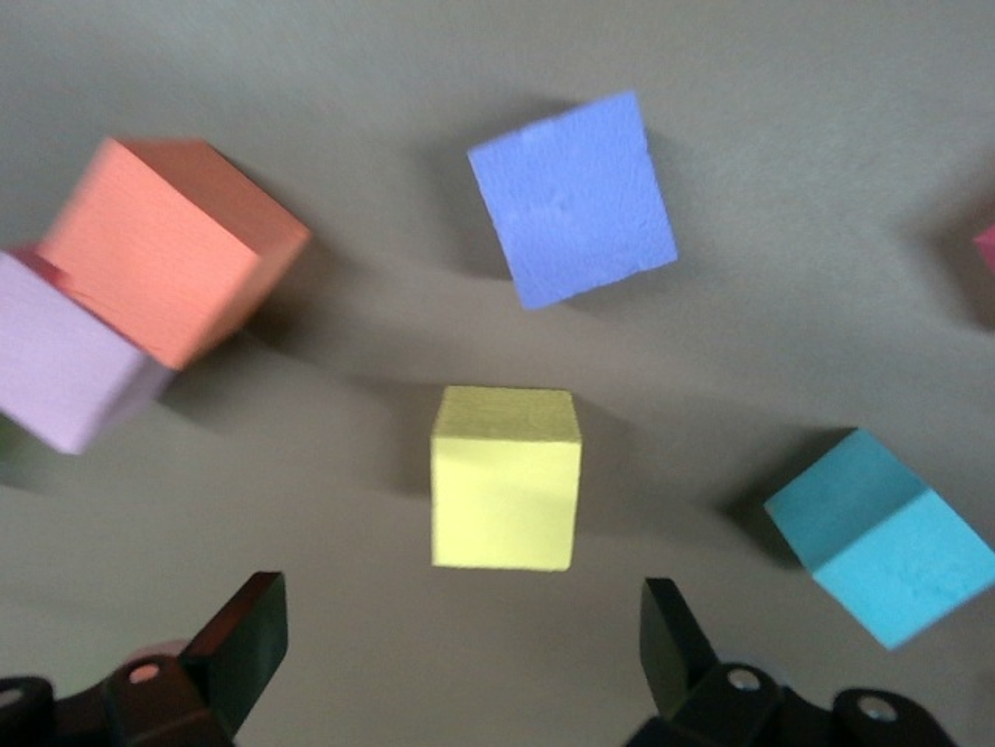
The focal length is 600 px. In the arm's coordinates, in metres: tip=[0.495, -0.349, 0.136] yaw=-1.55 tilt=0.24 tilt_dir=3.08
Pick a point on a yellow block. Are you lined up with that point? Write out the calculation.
Yellow block: pixel (504, 476)
Going straight down, the gripper lands at: (480, 471)
Error right in the picture: about 0.010 m
Error up in the picture: about -0.003 m
Picture right, in the arm's axes = (cos(yaw), sin(yaw)) = (cos(-1.55), sin(-1.55)) = (0.021, -1.000)
Picture up, in the arm's axes = (-sin(yaw), cos(yaw)) = (1.000, 0.021)
Move = error right * picture right + error up * picture up = 0.010 * (0.021, -1.000) + (-0.003) * (1.000, 0.021) = (-0.003, -0.010) m
Goal = tip + move = (0.495, -0.349) + (-0.003, -0.010) = (0.492, -0.359) m
Length of the move = sqrt((-0.003)^2 + (-0.010)^2) = 0.010 m
Lined up (within 0.02 m)? 0.010 < 0.02, so yes
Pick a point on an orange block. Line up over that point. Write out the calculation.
Orange block: pixel (171, 251)
Going straight down, the gripper lands at: (480, 471)
Error right in the picture: about -0.107 m
Error up in the picture: about 0.088 m
Picture right, in the arm's axes = (cos(yaw), sin(yaw)) = (cos(-1.55), sin(-1.55)) = (0.021, -1.000)
Picture up, in the arm's axes = (-sin(yaw), cos(yaw)) = (1.000, 0.021)
Move = error right * picture right + error up * picture up = -0.107 * (0.021, -1.000) + 0.088 * (1.000, 0.021) = (0.086, 0.109) m
Goal = tip + move = (0.495, -0.349) + (0.086, 0.109) = (0.581, -0.240) m
Length of the move = sqrt(0.086^2 + 0.109^2) = 0.139 m
Lined up before the move (within 0.02 m)? 0.139 >= 0.02, so no
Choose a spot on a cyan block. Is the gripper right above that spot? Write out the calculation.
Cyan block: pixel (879, 537)
Going straight down, the gripper lands at: (480, 471)
Error right in the picture: about 0.168 m
Error up in the picture: about -0.037 m
Picture right, in the arm's axes = (cos(yaw), sin(yaw)) = (cos(-1.55), sin(-1.55)) = (0.021, -1.000)
Picture up, in the arm's axes = (-sin(yaw), cos(yaw)) = (1.000, 0.021)
Move = error right * picture right + error up * picture up = 0.168 * (0.021, -1.000) + (-0.037) * (1.000, 0.021) = (-0.033, -0.169) m
Goal = tip + move = (0.495, -0.349) + (-0.033, -0.169) = (0.462, -0.518) m
Length of the move = sqrt((-0.033)^2 + (-0.169)^2) = 0.172 m
Lined up (within 0.02 m)? 0.172 >= 0.02, so no
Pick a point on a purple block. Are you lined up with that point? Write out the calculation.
Purple block: pixel (66, 355)
Going straight down, the gripper lands at: (480, 471)
Error right in the picture: about -0.156 m
Error up in the picture: about 0.050 m
Picture right, in the arm's axes = (cos(yaw), sin(yaw)) = (cos(-1.55), sin(-1.55)) = (0.021, -1.000)
Picture up, in the arm's axes = (-sin(yaw), cos(yaw)) = (1.000, 0.021)
Move = error right * picture right + error up * picture up = -0.156 * (0.021, -1.000) + 0.050 * (1.000, 0.021) = (0.047, 0.157) m
Goal = tip + move = (0.495, -0.349) + (0.047, 0.157) = (0.542, -0.192) m
Length of the move = sqrt(0.047^2 + 0.157^2) = 0.164 m
Lined up (within 0.02 m)? 0.164 >= 0.02, so no
